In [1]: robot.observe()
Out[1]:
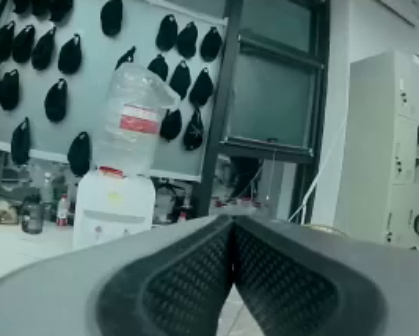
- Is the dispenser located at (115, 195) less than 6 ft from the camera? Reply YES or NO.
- YES
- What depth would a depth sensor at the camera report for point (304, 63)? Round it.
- approx. 6 ft
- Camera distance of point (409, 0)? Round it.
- approx. 5 ft
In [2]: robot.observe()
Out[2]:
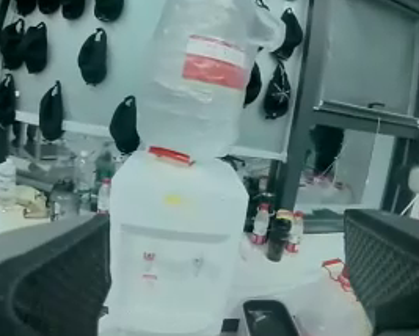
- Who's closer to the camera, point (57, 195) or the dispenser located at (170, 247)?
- the dispenser located at (170, 247)
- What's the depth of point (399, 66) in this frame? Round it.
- approx. 4 ft
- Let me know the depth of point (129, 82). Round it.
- approx. 4 ft
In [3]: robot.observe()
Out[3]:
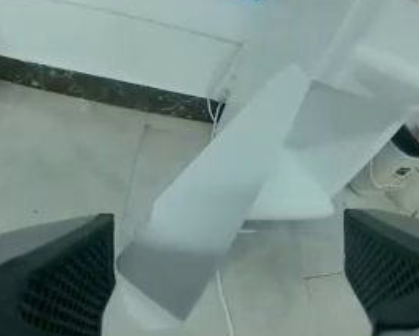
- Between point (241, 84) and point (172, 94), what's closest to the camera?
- point (241, 84)
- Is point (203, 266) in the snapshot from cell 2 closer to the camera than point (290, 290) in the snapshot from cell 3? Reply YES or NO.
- NO
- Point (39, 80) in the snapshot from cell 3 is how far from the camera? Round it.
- approx. 2 ft
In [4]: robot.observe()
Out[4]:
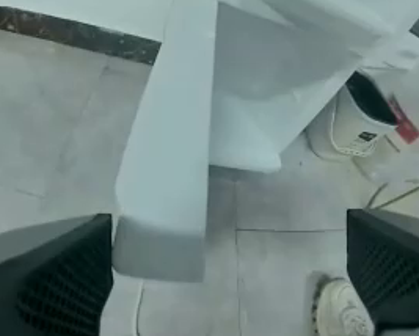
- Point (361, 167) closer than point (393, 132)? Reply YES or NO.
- NO
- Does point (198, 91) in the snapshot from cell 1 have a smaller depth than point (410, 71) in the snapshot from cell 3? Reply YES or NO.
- NO
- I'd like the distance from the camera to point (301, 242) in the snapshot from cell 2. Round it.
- approx. 4 ft
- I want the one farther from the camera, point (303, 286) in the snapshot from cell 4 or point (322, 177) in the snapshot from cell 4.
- point (322, 177) in the snapshot from cell 4
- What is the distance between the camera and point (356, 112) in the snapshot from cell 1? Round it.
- approx. 5 ft
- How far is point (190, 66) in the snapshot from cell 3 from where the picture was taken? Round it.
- approx. 2 ft
